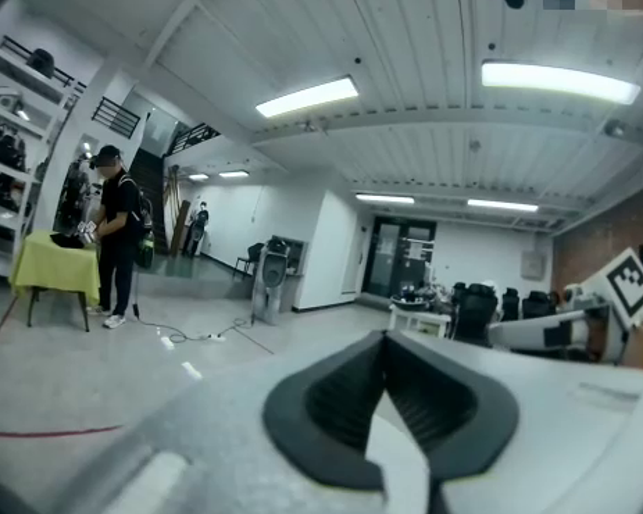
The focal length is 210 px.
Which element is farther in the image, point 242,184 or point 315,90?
point 242,184

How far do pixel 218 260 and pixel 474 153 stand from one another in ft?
19.558

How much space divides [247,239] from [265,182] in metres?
1.396

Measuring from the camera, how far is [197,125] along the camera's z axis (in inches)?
218.09

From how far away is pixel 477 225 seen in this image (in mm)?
4200

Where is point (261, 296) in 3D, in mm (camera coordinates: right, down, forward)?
(-867, 575, 3101)

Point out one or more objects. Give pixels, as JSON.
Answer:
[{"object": "person", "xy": [115, 229]}]

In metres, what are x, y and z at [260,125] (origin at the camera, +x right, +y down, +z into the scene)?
(-1.092, -2.093, 3.083)

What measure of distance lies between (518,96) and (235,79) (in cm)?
323.0

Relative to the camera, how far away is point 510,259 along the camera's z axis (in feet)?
12.398

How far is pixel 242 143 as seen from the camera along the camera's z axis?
336.2 centimetres

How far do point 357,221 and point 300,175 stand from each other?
1.710 m

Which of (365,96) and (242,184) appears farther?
(242,184)

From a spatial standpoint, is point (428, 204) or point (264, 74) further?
point (428, 204)

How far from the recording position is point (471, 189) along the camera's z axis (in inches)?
121.05

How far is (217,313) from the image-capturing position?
2966 millimetres

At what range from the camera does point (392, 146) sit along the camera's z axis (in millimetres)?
2707

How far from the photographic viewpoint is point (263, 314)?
315.1 centimetres
